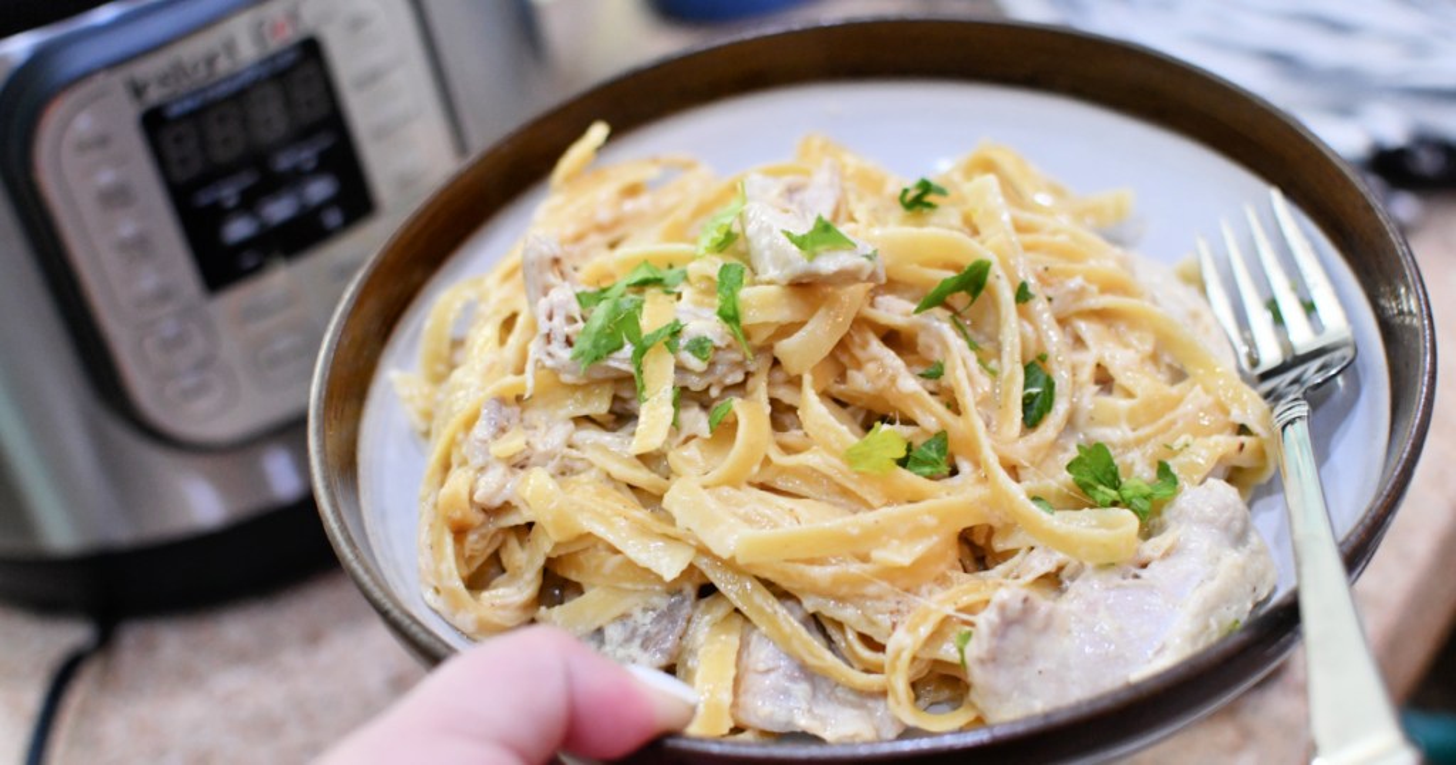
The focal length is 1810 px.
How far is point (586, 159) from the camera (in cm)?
42.9
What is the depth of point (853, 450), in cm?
35.9
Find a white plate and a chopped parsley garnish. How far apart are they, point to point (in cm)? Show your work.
White plate: pixel (912, 154), depth: about 45.3 cm
Chopped parsley garnish: pixel (1112, 482), depth: about 35.7 cm
Difference across the image: about 8.3 cm
Depth difference = 45.3 - 35.7 = 9.6 cm
Distance = sqrt(difference across the image^2 + depth difference^2) = sqrt(8.3^2 + 9.6^2) = 12.7 cm
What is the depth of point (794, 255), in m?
0.360
